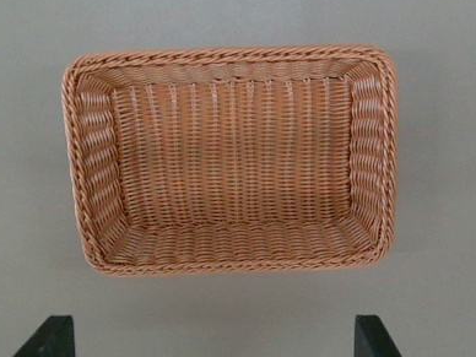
how far do I still have to push forward to be even with the brown basket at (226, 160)
(in inches) Roughly is fine. -> ~16 inches
In its own camera frame, must the tool tip rise or drop to point straight at the brown basket? -> Up
